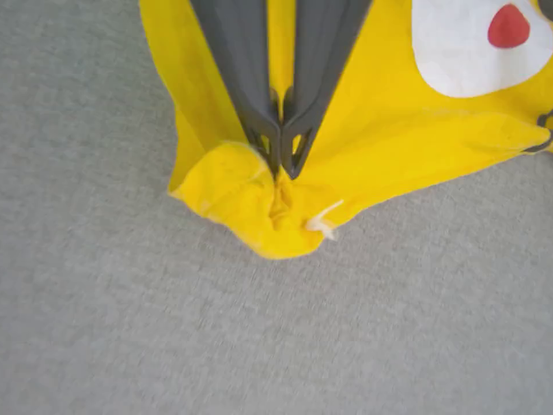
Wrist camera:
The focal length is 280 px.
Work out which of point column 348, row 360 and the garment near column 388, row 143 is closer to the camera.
The garment near column 388, row 143
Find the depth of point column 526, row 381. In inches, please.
Approximately 7.8 in
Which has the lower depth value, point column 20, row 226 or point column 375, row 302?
Point column 20, row 226
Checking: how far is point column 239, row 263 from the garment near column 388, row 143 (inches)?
Approximately 3.8 in
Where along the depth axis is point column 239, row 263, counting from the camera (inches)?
Approximately 5.7 in
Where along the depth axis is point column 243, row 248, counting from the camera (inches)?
Approximately 5.7 in
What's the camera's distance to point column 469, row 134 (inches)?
Approximately 5.9 in
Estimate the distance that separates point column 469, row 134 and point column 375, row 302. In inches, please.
Approximately 4.2 in
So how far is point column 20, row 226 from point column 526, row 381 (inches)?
Approximately 13.2 in
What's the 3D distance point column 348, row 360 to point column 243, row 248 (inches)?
Approximately 3.8 in
